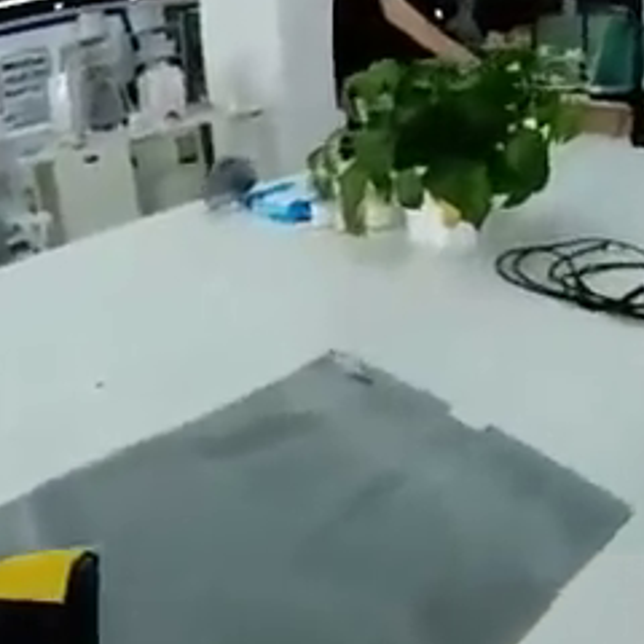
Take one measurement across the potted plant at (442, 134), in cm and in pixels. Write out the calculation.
True size ≈ 23.1 cm
Opposite edges: (441, 61), (445, 225)
Size in the image = sqrt((445 - 441)^2 + (225 - 61)^2) = 164 px
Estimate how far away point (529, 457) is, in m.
0.432
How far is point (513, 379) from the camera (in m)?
0.535
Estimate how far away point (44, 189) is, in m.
2.370
